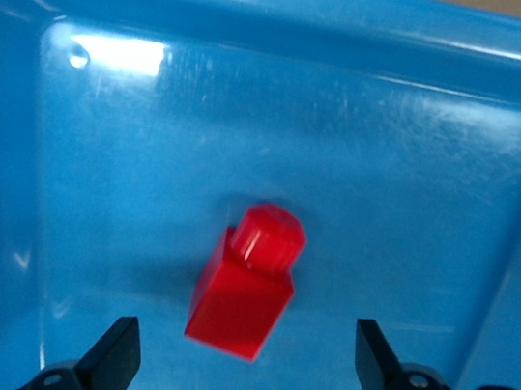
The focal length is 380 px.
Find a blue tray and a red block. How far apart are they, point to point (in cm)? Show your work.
Blue tray: pixel (142, 101), depth ≈ 14.5 cm
Red block: pixel (243, 292), depth ≈ 14.5 cm
Gap in the image plane ≈ 8.4 cm
Depth gap = 14.5 − 14.5 = 0.0 cm
Straight-line distance = √(gap in the image plane² + depth gap²) = √(8.4² + 0.0²) = 8.4 cm
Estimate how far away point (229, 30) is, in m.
0.129
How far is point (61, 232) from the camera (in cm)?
16.0
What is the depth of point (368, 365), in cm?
12.9
